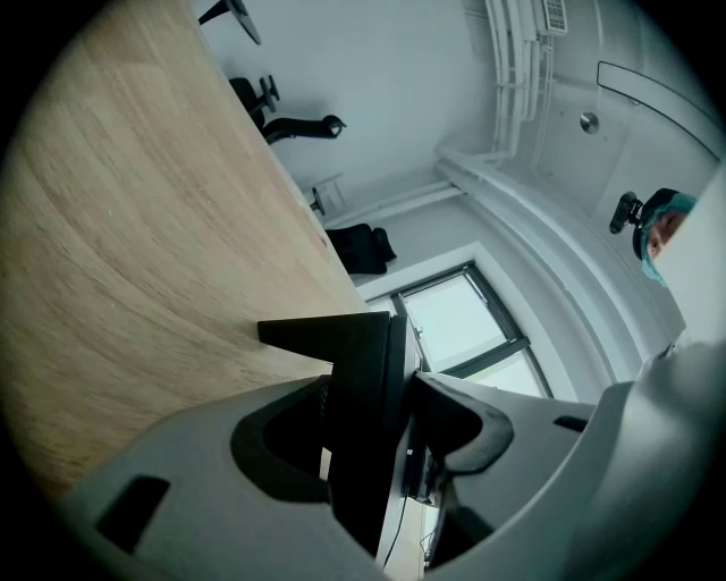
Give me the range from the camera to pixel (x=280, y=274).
0.16 metres

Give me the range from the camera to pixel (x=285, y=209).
0.23 metres

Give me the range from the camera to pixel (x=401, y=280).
1.61 metres

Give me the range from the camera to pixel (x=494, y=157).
1.32 metres

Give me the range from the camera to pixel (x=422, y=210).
1.84 metres

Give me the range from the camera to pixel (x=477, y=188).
1.35 metres

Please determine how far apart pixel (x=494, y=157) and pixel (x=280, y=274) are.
2.33 metres

